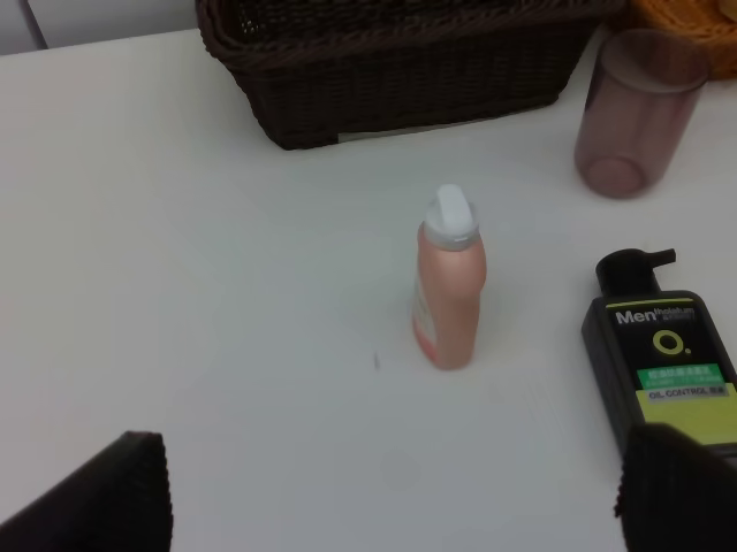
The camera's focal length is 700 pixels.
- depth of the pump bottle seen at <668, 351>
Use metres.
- 0.377 m.
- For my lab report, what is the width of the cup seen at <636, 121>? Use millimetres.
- 64 mm.
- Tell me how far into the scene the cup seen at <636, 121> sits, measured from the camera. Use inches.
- 17.2 in.
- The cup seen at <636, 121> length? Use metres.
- 0.112 m.
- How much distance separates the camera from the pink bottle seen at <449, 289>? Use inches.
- 14.0 in.
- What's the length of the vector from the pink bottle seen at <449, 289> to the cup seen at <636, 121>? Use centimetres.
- 18.0 cm.
